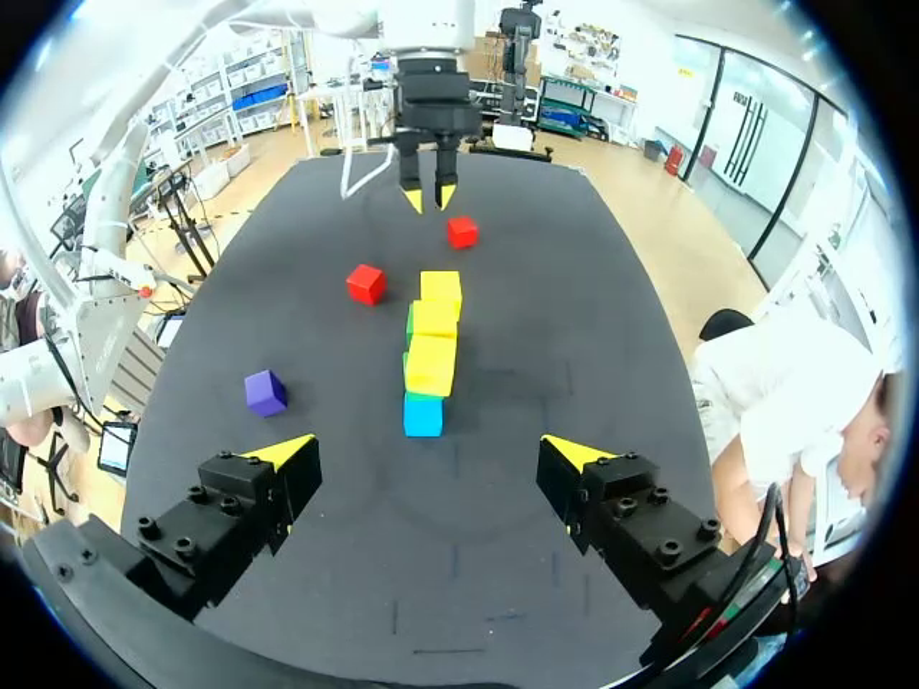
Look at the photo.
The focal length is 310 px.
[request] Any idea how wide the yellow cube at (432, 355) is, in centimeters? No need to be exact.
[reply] around 3 cm
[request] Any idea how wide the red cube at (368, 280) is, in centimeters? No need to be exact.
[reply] around 4 cm
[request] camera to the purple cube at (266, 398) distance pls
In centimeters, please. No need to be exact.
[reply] around 23 cm
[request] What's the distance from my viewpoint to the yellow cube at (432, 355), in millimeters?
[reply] around 197 mm
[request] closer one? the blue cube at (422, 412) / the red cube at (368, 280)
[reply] the blue cube
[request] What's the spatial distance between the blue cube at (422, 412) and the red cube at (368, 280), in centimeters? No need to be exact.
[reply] around 16 cm
